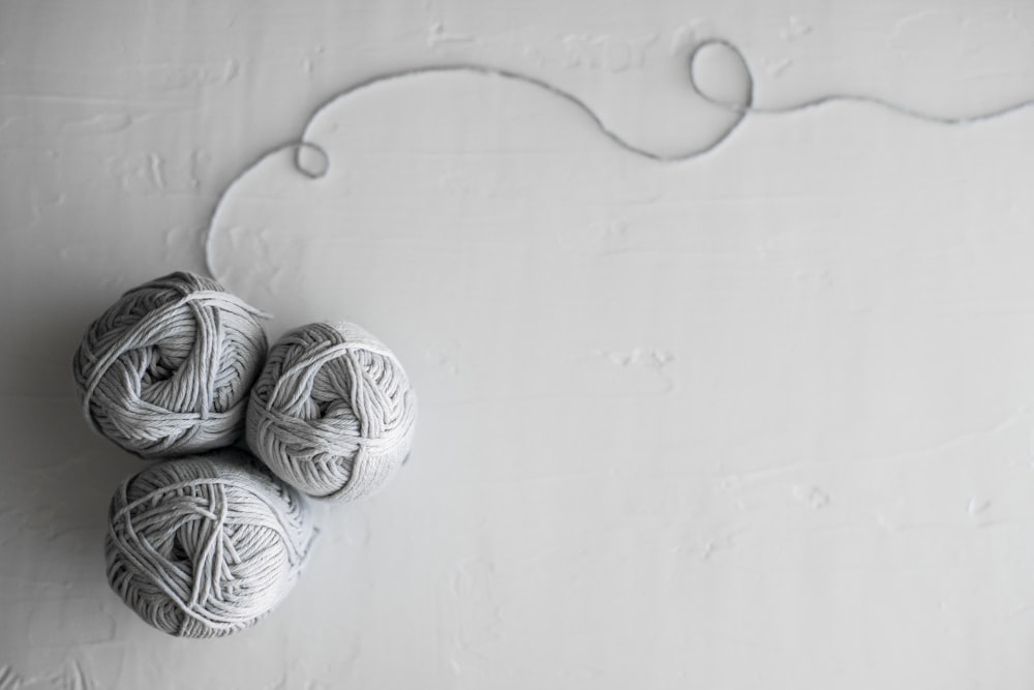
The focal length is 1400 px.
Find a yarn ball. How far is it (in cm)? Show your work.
Pixel: (206, 542)
Edge pixels: (109, 561), (311, 523)
Size in pixels = √((311 − 109)² + (561 − 523)²) = 206 px
True size ≈ 8.0 cm
Distance = focal length × true size / size in pixels = 1400 × 8.0 / 206 = 54.4 cm
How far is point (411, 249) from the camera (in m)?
0.629
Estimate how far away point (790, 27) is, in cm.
65.0
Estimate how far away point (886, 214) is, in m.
0.635
